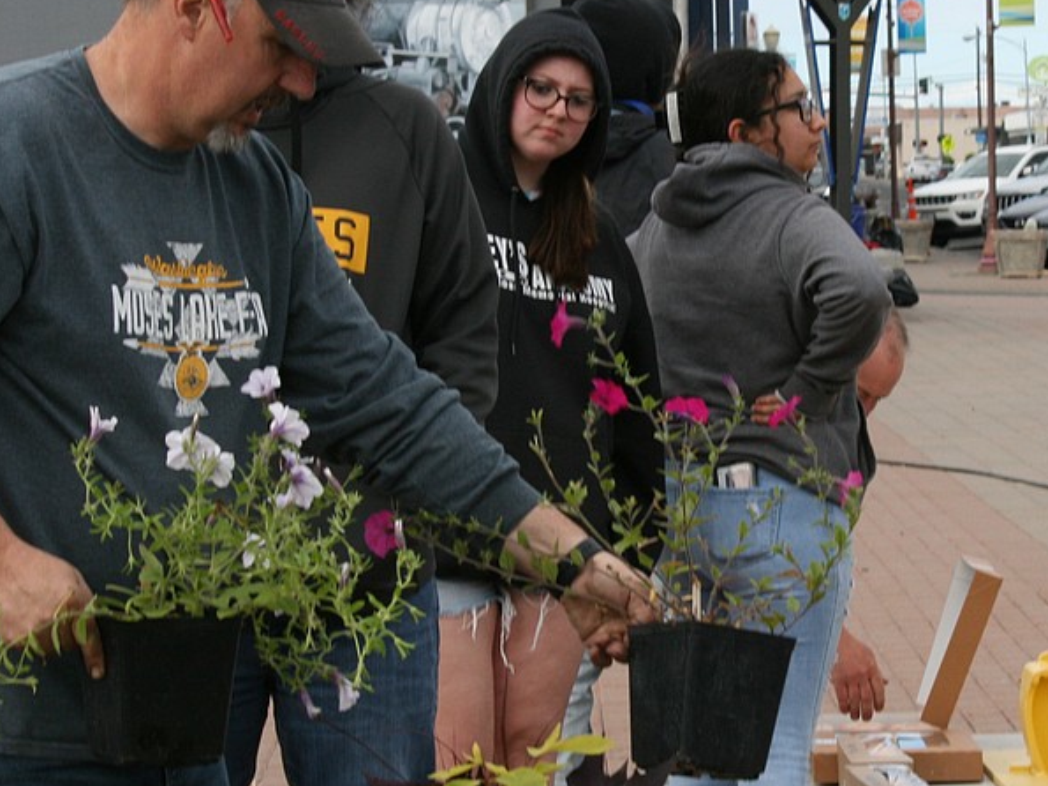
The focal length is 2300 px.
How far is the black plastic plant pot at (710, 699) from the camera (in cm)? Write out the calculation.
Edges: (627, 666), (789, 666)
Real size ≈ 19.5 cm
Apparent size = 789 − 627 = 162 px
Depth = focal length × real size ÷ apparent size = 2300 × 19.5 ÷ 162 = 276.9 cm
